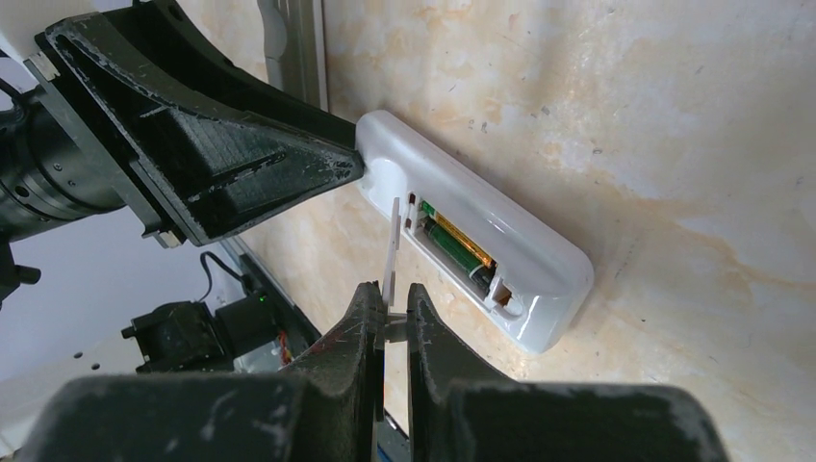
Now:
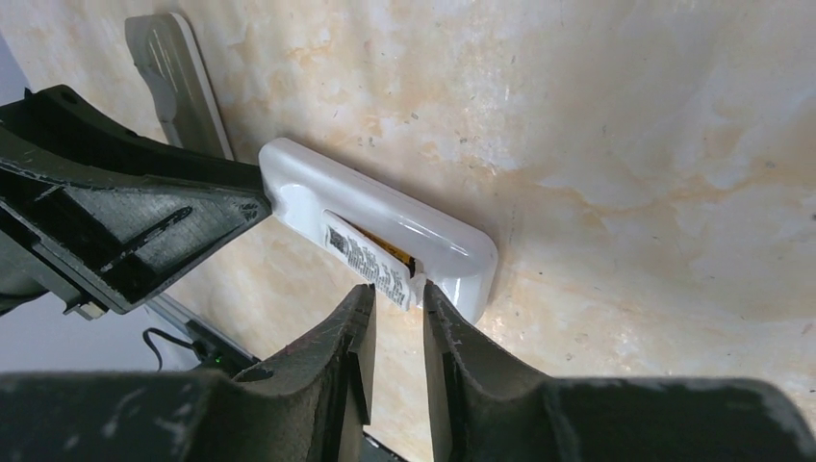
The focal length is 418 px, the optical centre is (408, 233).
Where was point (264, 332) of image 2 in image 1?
[311, 286]
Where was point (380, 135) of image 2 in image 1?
[497, 122]
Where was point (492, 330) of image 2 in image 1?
[561, 361]
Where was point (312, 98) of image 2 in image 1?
[430, 65]
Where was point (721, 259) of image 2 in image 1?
out of view
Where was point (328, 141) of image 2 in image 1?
[435, 115]
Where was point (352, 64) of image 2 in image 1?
[489, 36]
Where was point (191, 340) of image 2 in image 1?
[241, 272]
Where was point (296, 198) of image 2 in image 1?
[384, 174]
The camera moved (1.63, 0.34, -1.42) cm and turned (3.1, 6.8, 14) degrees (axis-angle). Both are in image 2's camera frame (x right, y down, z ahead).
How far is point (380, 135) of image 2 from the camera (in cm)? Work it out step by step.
In image 1: (497, 122)
Lens distortion: small
With the camera's turn undone = (497, 122) rotated by (-3.1, -6.8, -14) degrees = (420, 135)
Shift in x = 420 − 380 = 40 px
Pixels from centre = 420 − 408 = 12 px
Depth = (focal length × move right − pixels from centre × move ahead) / shift = (418 × 1.63 − 12 × (-1.42)) / 40 = (681.34 − (-17.04)) / 40 = 698.38 / 40 = 17.5 cm
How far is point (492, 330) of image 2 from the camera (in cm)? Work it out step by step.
In image 1: (561, 361)
Lens distortion: small
With the camera's turn undone = (561, 361) rotated by (-3.1, -6.8, -14) degrees = (537, 346)
Shift in x = 537 − 492 = 45 px
Pixels from centre = 537 − 408 = 129 px
Depth = (focal length × move right − pixels from centre × move ahead) / shift = (418 × 1.63 − 129 × (-1.42)) / 45 = (681.34 − (-183.18)) / 45 = 864.52 / 45 = 19.2 cm
